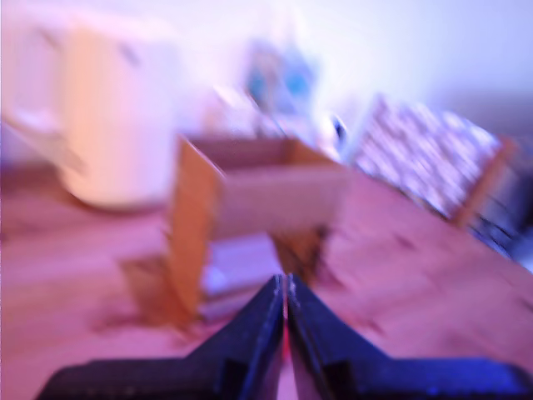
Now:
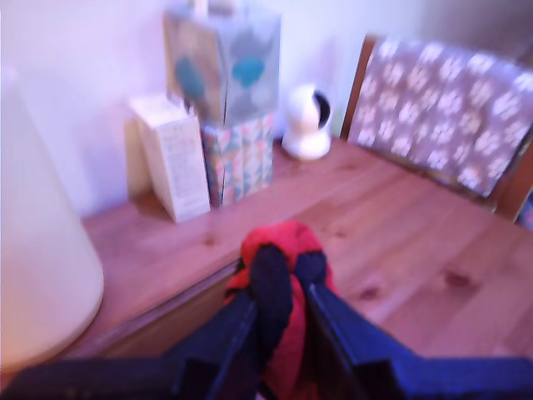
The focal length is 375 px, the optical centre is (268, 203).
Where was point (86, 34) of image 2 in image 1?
[205, 39]
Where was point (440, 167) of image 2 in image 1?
[416, 192]
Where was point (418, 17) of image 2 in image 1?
[423, 98]
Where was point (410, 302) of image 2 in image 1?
[372, 245]
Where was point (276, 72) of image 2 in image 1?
[314, 94]
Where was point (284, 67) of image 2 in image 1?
[319, 101]
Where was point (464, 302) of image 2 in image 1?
[408, 254]
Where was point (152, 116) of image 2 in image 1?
[228, 98]
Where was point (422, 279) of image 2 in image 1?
[384, 238]
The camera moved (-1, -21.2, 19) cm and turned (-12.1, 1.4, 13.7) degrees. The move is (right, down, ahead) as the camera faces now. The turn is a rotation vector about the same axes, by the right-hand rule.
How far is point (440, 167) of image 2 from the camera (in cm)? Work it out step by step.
Match in image 1: (416, 192)
Lens distortion: small
With the camera's turn undone = (416, 192) rotated by (12.1, -1.4, -13.7) degrees = (394, 77)
Shift in y = 77 - 167 = -90 px
Pixels from centre = 77 - 203 = -126 px
Depth = (focal length * move down - pixels from centre * move ahead) / shift = (375 * (-21.2) - (-126) * 19) / (-90) = (-7950 - (-2394)) / (-90) = -5556 / (-90) = 61.7 cm
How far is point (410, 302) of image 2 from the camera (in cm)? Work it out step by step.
Match in image 1: (372, 245)
Lens distortion: small
With the camera's turn undone = (372, 245) rotated by (12.1, -1.4, -13.7) degrees = (360, 141)
Shift in y = 141 - 302 = -161 px
Pixels from centre = 141 - 203 = -62 px
Depth = (focal length * move down - pixels from centre * move ahead) / shift = (375 * (-21.2) - (-62) * 19) / (-161) = (-7950 - (-1178)) / (-161) = -6772 / (-161) = 42.1 cm
